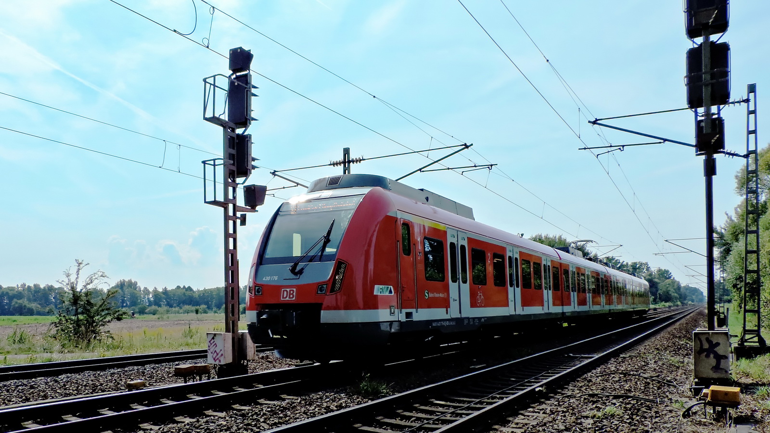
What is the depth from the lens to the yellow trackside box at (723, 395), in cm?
691.4
